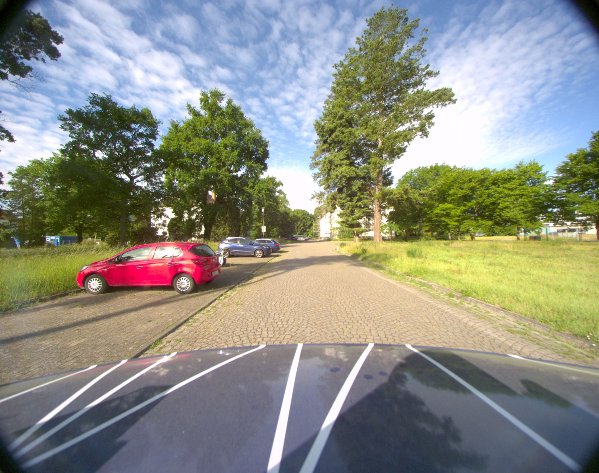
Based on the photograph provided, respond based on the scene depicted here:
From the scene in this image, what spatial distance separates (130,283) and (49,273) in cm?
276

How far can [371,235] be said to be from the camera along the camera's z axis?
62673 millimetres

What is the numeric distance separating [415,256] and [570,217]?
68.8 feet

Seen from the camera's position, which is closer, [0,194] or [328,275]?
[328,275]

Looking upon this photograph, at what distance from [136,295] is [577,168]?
3473 centimetres

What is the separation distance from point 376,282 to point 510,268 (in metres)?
5.91

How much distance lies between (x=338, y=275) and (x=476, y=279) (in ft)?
15.1

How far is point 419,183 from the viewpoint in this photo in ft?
152

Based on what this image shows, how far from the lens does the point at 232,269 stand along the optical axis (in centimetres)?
1123

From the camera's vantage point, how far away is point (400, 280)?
8025 millimetres

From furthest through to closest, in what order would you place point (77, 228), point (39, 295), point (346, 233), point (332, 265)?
point (346, 233), point (77, 228), point (332, 265), point (39, 295)

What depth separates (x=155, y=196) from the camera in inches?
994

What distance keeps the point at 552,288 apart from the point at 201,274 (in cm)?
940

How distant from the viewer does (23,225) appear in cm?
3333

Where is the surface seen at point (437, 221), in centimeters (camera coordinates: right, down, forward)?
(2170, -274, 3339)

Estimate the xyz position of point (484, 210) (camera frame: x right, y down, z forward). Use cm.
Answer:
(2832, -435, 3251)

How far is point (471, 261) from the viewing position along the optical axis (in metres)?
10.5

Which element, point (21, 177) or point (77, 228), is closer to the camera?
point (21, 177)

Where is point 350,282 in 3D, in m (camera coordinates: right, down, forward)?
(1.76, 1.53, 7.45)

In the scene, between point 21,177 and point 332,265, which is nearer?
point 332,265

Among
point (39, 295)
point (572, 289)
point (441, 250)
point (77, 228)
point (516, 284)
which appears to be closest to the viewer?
point (572, 289)

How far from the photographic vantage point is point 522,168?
2547 centimetres

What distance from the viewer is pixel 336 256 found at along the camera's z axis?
55.4 ft
